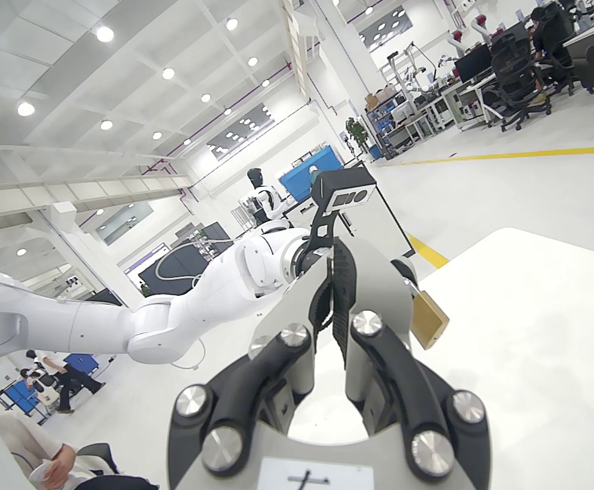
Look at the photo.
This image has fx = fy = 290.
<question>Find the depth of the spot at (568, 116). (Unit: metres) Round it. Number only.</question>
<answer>2.8</answer>
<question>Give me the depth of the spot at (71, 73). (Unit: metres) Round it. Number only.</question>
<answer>3.9</answer>
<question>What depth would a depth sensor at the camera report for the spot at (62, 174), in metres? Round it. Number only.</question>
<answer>5.5</answer>
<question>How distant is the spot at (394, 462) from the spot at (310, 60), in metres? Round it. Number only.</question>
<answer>7.8</answer>
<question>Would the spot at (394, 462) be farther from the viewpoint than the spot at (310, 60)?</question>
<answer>Nope</answer>
